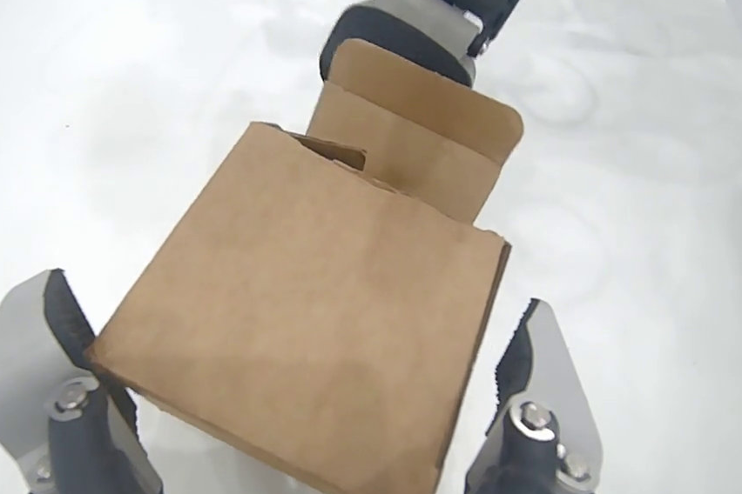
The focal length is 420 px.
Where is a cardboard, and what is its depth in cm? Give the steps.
Location: (308, 315)
Endpoints: (176, 225), (481, 337)
Size in the image = sqrt((481 - 176)^2 + (337 - 225)^2) = 325 px
Physical size ≈ 8.4 cm
Distance from the camera = focal length * physical size / size in the image = 420 * 8.4 / 325 = 10.9 cm
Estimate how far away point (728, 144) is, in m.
0.281
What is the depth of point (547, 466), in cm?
7.2
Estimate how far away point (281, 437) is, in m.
0.090
